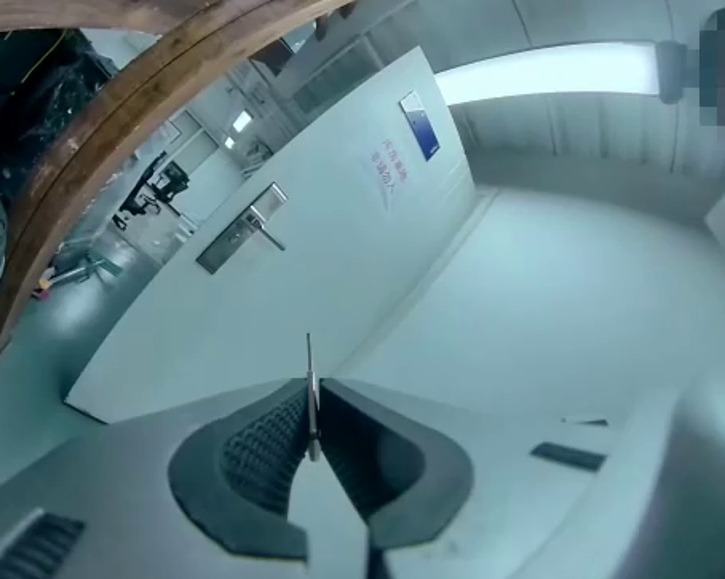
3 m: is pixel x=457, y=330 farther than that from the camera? No.
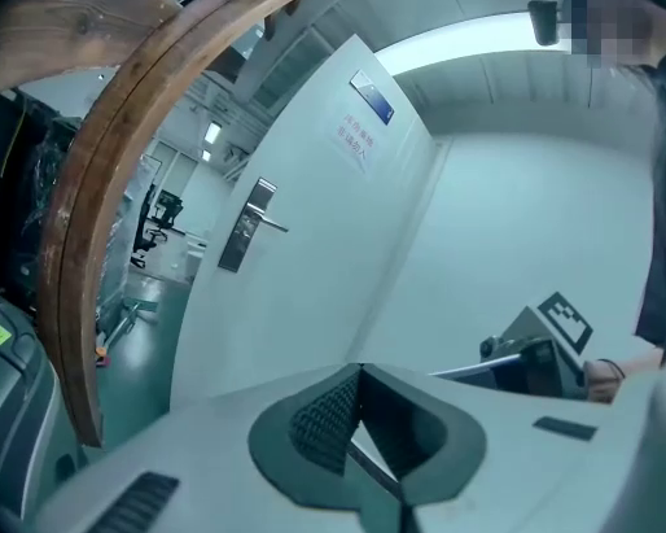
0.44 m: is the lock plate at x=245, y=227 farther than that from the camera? Yes.
